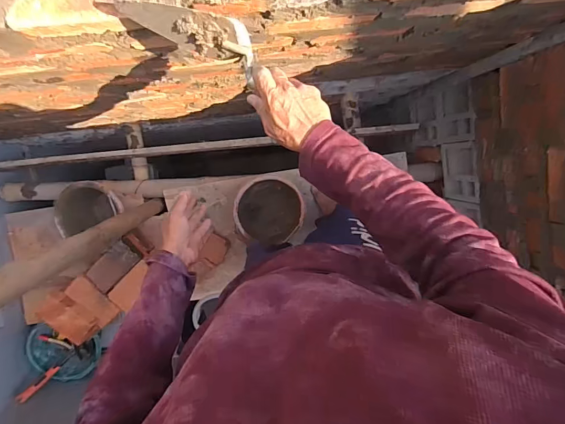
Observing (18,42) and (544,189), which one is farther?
(544,189)

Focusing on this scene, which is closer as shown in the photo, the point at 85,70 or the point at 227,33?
the point at 227,33

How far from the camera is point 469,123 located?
3.567ft

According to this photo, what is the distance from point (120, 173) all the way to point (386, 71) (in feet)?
5.150

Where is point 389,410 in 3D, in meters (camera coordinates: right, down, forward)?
(0.061, 0.113, 0.200)

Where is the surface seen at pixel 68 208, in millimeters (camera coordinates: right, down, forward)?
(-748, -13, 1176)

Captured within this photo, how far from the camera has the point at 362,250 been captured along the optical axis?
0.597 metres

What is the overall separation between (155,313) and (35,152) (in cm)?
150.2

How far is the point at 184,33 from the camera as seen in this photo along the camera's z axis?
1.496ft

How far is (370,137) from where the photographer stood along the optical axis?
5.355 ft

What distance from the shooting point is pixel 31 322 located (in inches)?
52.61

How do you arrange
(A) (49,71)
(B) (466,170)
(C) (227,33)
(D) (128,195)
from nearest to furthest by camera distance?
(C) (227,33)
(A) (49,71)
(B) (466,170)
(D) (128,195)

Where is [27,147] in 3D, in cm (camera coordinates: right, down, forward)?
(-113.9, -28.8, 149.5)

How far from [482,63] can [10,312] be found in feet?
5.884

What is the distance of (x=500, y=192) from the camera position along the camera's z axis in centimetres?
101.6

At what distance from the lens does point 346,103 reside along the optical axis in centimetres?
137.4

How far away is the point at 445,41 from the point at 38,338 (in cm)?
165.7

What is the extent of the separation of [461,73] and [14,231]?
5.530ft

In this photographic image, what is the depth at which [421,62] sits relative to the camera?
0.917m

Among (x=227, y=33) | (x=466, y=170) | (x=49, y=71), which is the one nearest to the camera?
(x=227, y=33)

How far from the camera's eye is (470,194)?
1.148 m

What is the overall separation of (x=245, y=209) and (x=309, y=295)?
0.954m

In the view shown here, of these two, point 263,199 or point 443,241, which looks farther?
point 263,199
